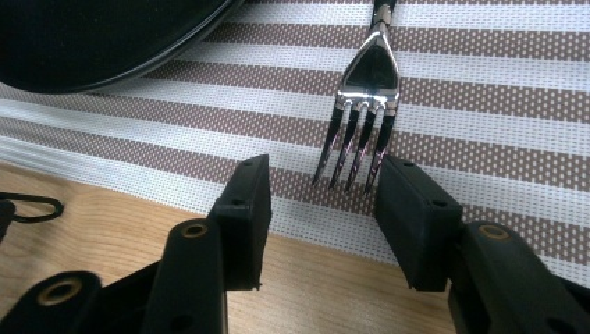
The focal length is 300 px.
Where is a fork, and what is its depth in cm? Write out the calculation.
Location: (368, 92)
Endpoints: (339, 88), (396, 104)
Span in the image = sqrt((396 - 339)^2 + (104 - 88)^2) = 59 px
True span: about 2.3 cm
Distance from the camera = focal length * true span / span in the image = 300 * 2.3 / 59 = 11.7 cm
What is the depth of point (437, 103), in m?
0.11
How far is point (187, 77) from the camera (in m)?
0.15
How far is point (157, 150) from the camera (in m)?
0.14
